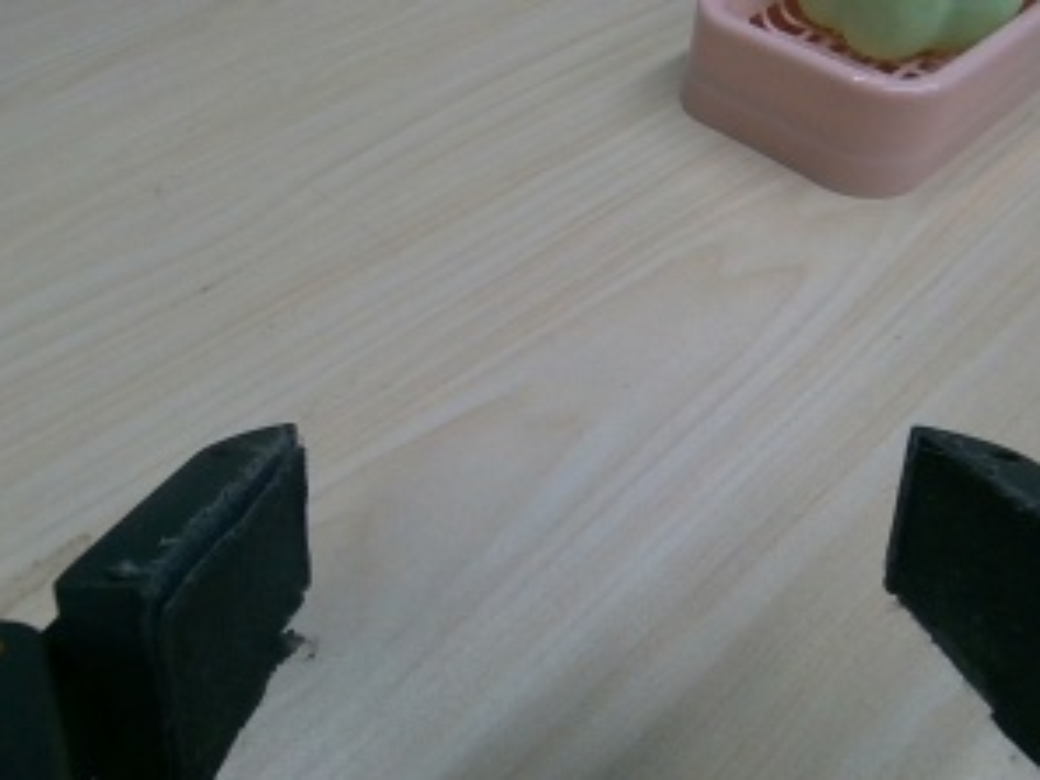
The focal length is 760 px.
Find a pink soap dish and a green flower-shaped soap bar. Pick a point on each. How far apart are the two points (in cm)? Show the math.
Pink soap dish: at (863, 120), depth: about 21.2 cm
Green flower-shaped soap bar: at (891, 33), depth: about 22.0 cm
Gap across the image: about 3.1 cm
Depth gap = 22.0 - 21.2 = 0.8 cm
Distance = sqrt(gap across the image^2 + depth gap^2) = sqrt(3.1^2 + 0.8^2) = 3.2 cm
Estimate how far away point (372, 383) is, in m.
0.192
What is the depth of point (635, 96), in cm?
26.2
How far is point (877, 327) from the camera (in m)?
0.197
